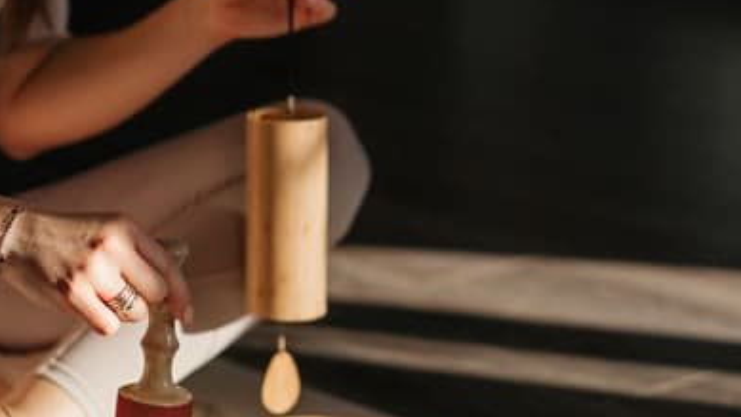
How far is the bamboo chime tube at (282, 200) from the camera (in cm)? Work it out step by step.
Opposite edges: (286, 104), (286, 322)
True span: about 16.5 cm
Span in the image = 322 - 104 = 218 px
Focal length: about 3180 px
Depth = focal length * true span / span in the image = 3180 * 16.5 / 218 = 240.7 cm
